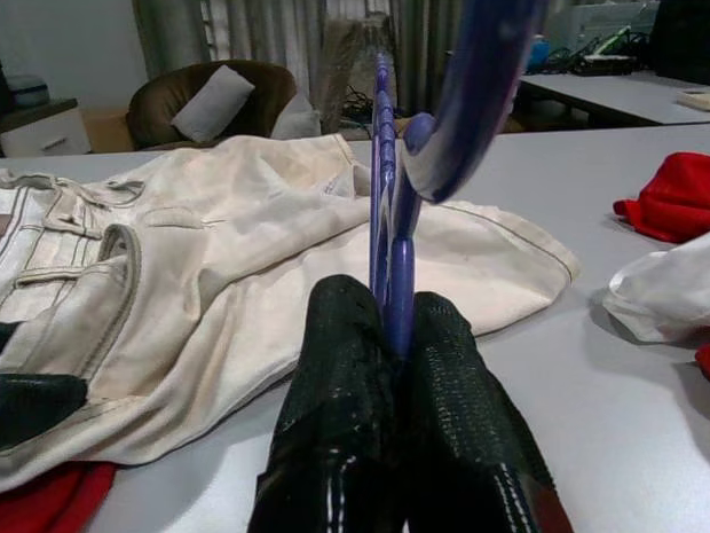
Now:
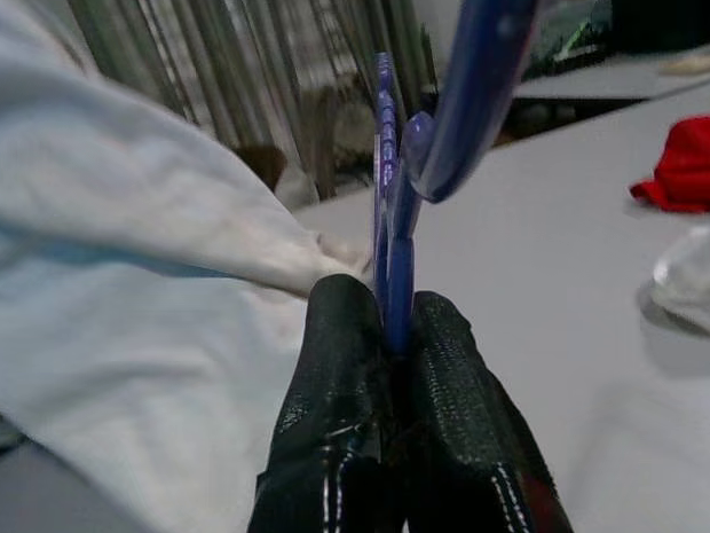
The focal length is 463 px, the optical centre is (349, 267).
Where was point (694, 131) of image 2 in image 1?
[686, 166]
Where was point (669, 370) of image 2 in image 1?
[596, 364]
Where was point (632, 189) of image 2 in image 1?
[616, 205]
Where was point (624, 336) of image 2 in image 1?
[569, 328]
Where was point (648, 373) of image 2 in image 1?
[579, 362]
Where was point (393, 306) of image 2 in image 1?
on the gripper
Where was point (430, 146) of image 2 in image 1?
on the gripper
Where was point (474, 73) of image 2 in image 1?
on the gripper
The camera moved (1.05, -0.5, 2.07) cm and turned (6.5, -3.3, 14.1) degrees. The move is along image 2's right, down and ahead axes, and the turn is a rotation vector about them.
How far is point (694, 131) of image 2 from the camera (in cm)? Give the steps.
Match in image 1: (686, 166)
Lens distortion: small
With the camera's turn undone = (686, 166) rotated by (-6.5, 3.3, -14.1) degrees = (688, 134)
Shift in x = 688 − 694 = -6 px, too small to triangulate
Estimated depth ≈ 38.1 cm
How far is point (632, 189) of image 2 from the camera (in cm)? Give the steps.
Match in image 1: (616, 205)
Lens distortion: small
With the camera's turn undone = (616, 205) rotated by (-6.5, 3.3, -14.1) degrees = (630, 189)
Shift in x = 630 − 632 = -2 px, too small to triangulate
Estimated depth ≈ 40.1 cm
